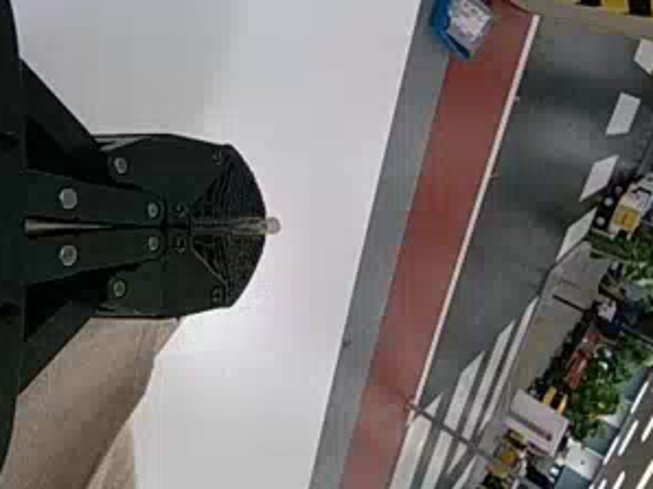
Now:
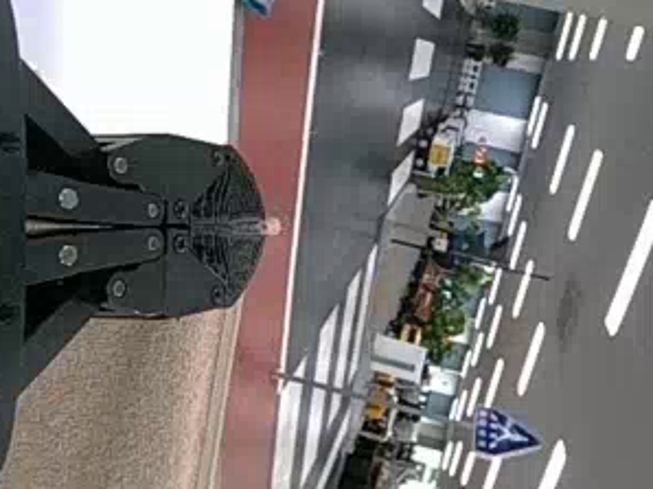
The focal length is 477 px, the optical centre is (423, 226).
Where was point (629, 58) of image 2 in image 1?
out of view
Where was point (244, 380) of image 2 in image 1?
[378, 403]
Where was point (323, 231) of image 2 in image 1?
[484, 274]
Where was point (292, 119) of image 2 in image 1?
[475, 160]
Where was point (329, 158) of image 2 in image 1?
[505, 204]
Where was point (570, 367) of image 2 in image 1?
out of view
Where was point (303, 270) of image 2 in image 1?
[457, 309]
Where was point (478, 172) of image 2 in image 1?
out of view
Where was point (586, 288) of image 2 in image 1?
out of view
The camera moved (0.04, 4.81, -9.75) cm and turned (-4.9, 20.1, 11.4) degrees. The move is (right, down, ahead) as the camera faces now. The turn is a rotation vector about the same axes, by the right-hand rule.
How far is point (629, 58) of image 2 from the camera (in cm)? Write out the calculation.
In image 1: out of view, so can't triangulate
Depth ≈ 584.9 cm
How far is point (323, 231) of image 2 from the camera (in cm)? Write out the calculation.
In image 1: (484, 274)
Lens distortion: small
Corrected for the turn = (484, 274) rotated by (4.9, -20.1, -11.4) degrees = (320, 237)
Shift in y = 237 - 231 = 6 px, too small to triangulate
Depth ≈ 412.0 cm
